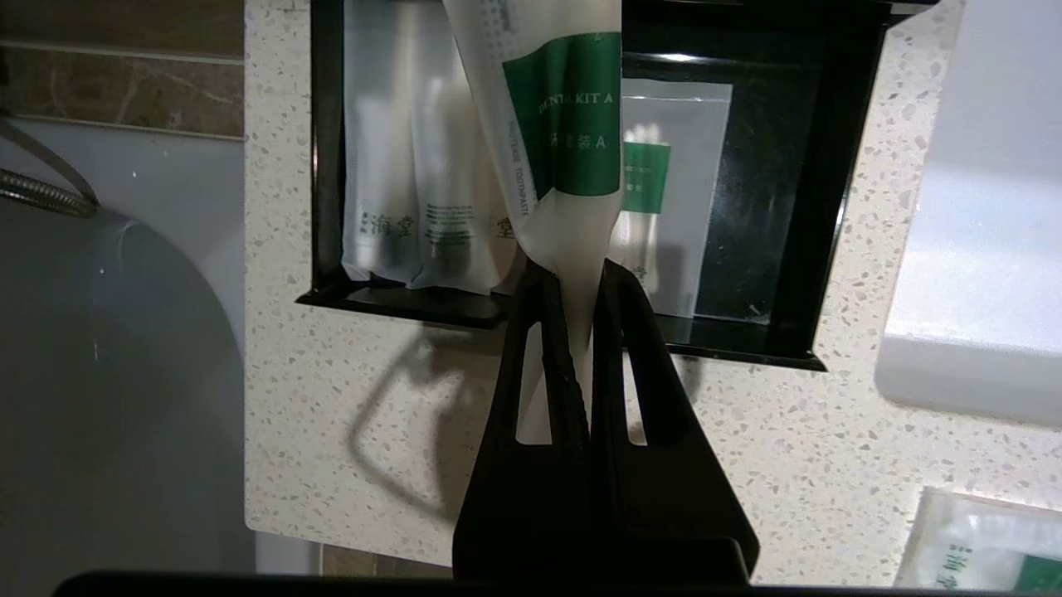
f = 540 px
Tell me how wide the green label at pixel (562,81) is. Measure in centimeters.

about 2.1 centimeters

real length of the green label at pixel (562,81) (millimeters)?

about 30 millimeters

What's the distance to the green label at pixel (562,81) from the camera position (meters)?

about 0.108 meters

